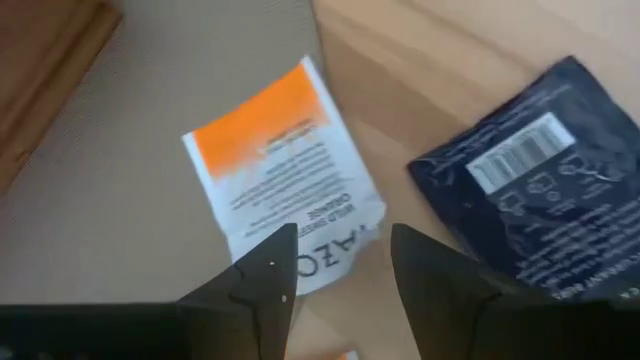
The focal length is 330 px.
Which side of the fingers is the navy sachet @ 545,211 on, and how far over, in cm?
Answer: right: 6.5
What's the distance to the navy sachet @ 545,211 from the camera position, in cm? Just the number.
Answer: 10.6
in gripper frame, up/down to the navy sachet @ 545,211, in cm?
Answer: up: 0.9
